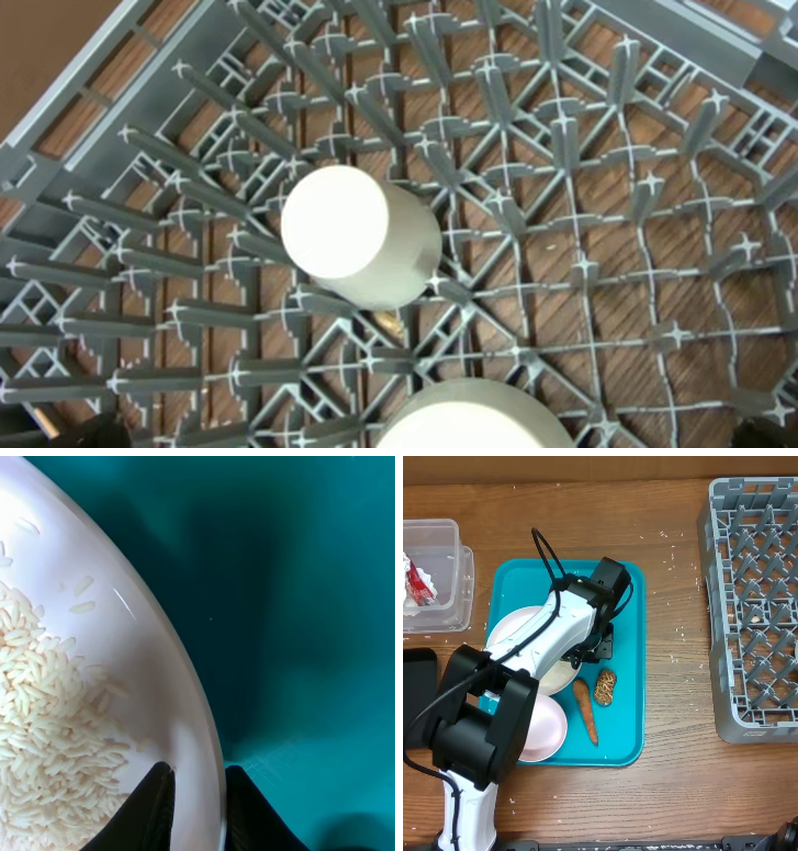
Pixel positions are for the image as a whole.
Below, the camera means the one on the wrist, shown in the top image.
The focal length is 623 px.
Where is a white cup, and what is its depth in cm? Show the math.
Pixel: (343, 232)
Edge pixels: (332, 292), (387, 182)
Span in the image = √((387 - 332)² + (292 - 182)²) = 123 px
Real span ≈ 6.3 cm
Distance = focal length · real span / span in the image = 623 · 6.3 / 123 = 31.9 cm
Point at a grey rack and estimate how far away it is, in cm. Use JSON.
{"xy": [685, 263], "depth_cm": 37.2}
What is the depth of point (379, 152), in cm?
43.3
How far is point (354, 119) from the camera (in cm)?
44.3
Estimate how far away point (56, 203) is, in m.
0.436
